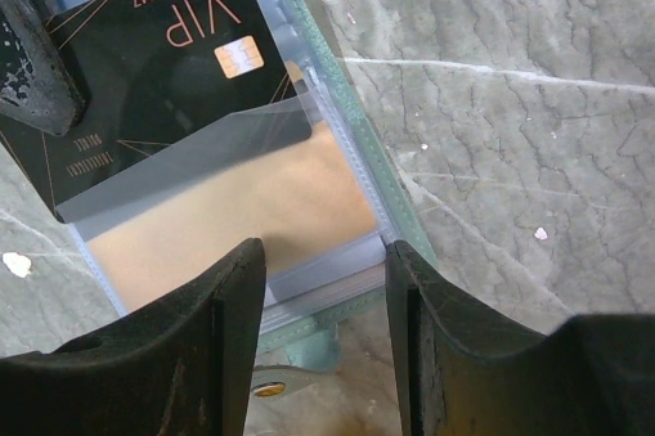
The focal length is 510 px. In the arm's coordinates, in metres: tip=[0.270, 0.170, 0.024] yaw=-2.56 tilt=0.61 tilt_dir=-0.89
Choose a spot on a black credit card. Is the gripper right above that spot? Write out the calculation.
Black credit card: at (142, 49)
Spot straight below the gripper: (333, 243)
Gap right in the image ≈ -0.049 m
Gap up in the image ≈ 0.055 m
Image right, in the arm's axes = (cos(yaw), sin(yaw)) = (cos(-2.56), sin(-2.56)) = (-0.836, -0.549)
Image up, in the arm's axes = (-sin(yaw), cos(yaw)) = (0.549, -0.836)
Move = gap right × image right + gap up × image up = -0.049 × (-0.836, -0.549) + 0.055 × (0.549, -0.836) = (0.071, -0.019) m
Goal = tip + move = (0.270, 0.170) + (0.071, -0.019) = (0.341, 0.151) m
Distance to move = √(0.071² + (-0.019)²) = 0.073 m
Lined up (within 0.02 m)? 0.073 ≥ 0.02, so no
